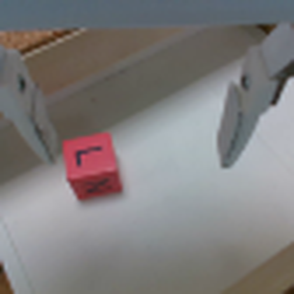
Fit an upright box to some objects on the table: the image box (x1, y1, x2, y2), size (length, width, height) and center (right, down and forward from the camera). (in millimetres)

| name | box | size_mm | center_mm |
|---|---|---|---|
| red cube | [63, 133, 122, 200] | [37, 34, 34] | [-39, 15, 277] |

